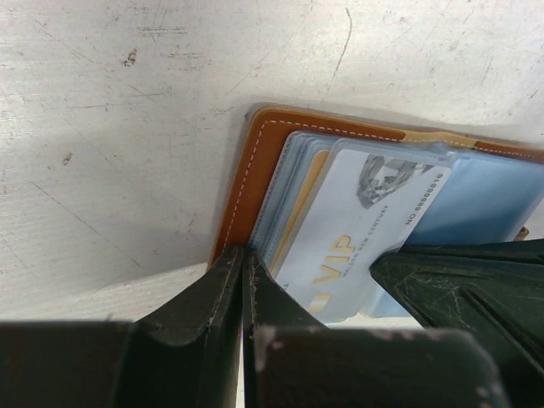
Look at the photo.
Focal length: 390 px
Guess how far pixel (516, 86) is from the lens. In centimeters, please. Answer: 16.5 centimeters
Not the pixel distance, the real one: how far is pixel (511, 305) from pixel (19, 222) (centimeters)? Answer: 17.6 centimeters
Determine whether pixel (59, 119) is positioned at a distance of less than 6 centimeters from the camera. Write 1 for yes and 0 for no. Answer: 0
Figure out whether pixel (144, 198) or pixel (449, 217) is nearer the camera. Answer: Pixel (144, 198)
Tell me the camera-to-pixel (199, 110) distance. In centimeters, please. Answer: 11.5 centimeters
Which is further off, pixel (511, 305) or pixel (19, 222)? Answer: Pixel (511, 305)
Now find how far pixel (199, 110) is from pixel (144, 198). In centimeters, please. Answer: 3.4 centimeters
